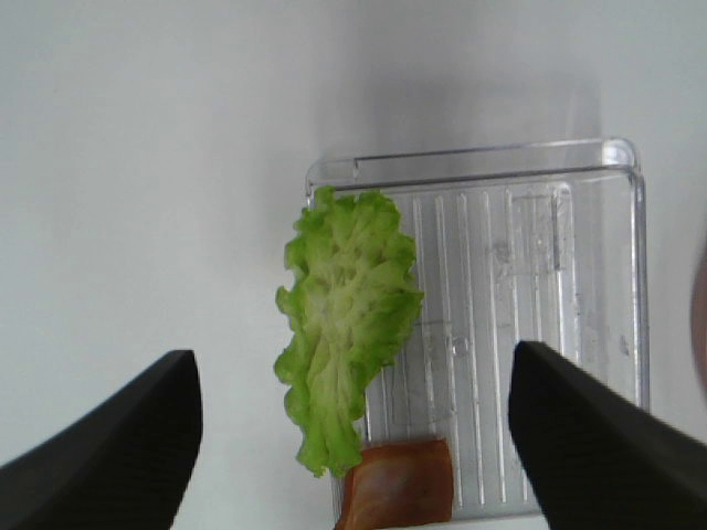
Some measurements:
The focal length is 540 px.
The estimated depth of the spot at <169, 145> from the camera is ten inches.
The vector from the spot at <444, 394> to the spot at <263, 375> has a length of four inches.
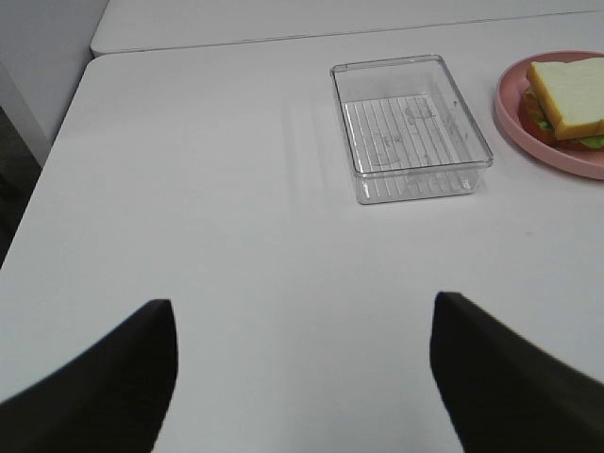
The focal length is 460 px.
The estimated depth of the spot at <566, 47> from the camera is twenty-five inches.
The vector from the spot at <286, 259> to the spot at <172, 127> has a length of ten inches.
